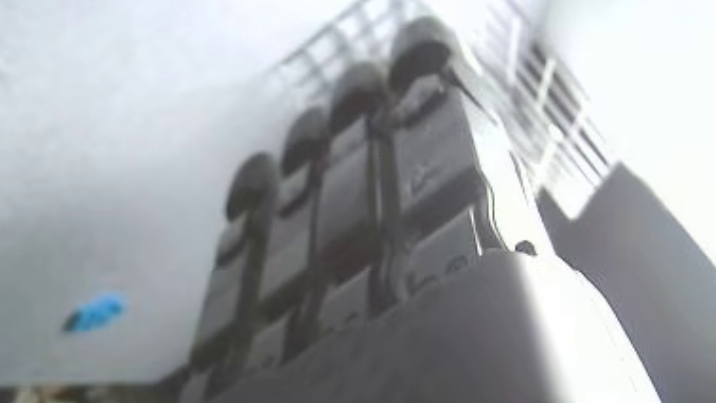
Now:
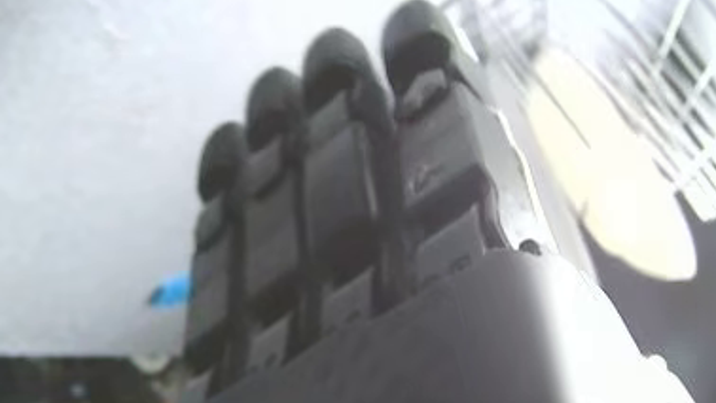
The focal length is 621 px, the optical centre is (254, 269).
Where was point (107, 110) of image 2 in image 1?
[4, 140]
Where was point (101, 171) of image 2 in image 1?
[4, 197]
